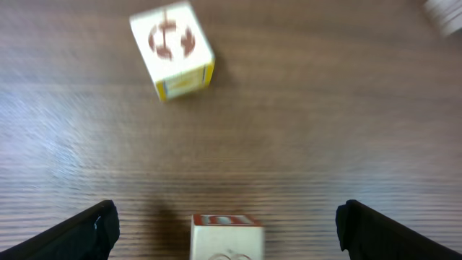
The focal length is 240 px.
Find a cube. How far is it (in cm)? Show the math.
Position in the image: (175, 50)
Edge pixels: (144, 61), (205, 36)
Size in the image = √((205 - 144)² + (61 - 36)²) = 66 px
Actual size ≈ 3.0 cm
Distance from the camera = focal length · actual size / size in the image = 240 · 3.0 / 66 = 10.9 cm
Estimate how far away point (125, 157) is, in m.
0.12
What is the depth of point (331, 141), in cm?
14.3
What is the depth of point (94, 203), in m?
0.12
